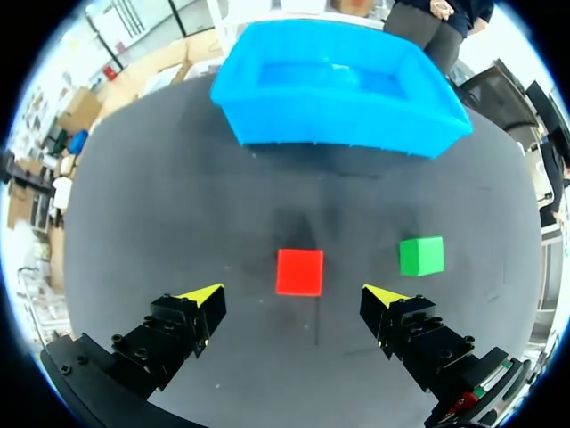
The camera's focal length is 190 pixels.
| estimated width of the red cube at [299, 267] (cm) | 3 |
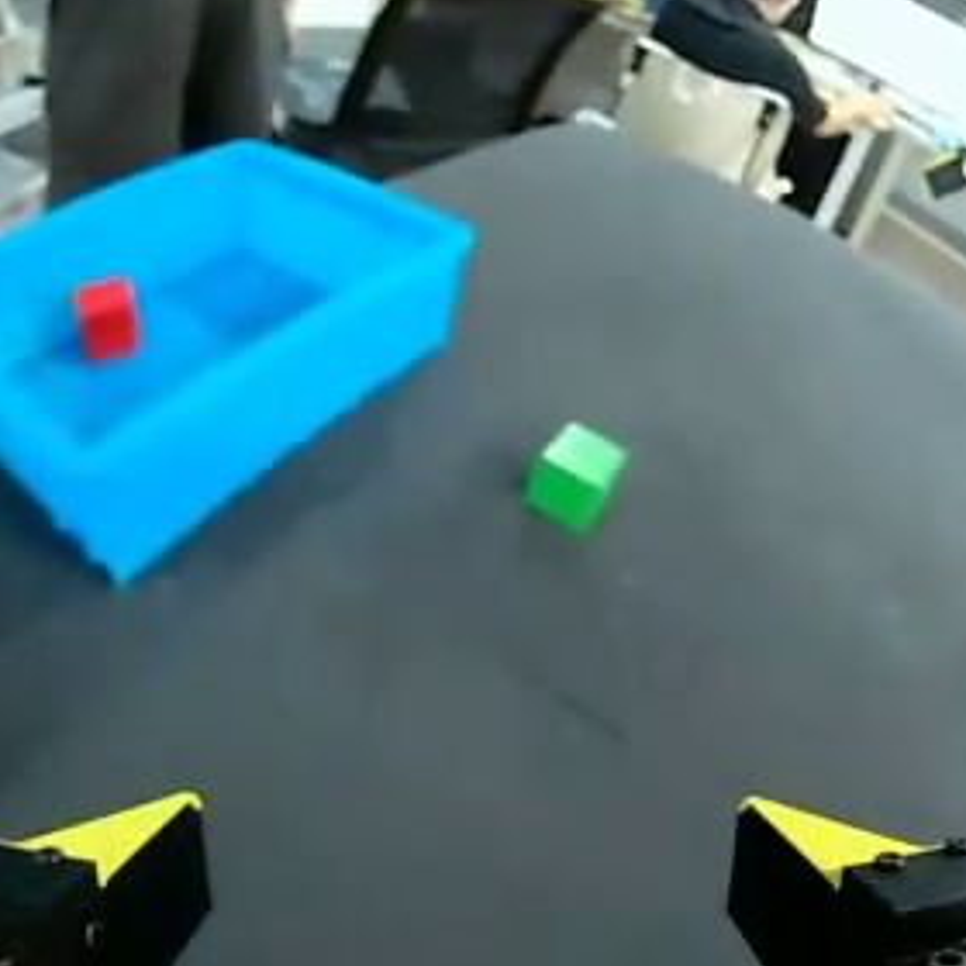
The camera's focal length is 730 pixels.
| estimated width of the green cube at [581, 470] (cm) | 3 |
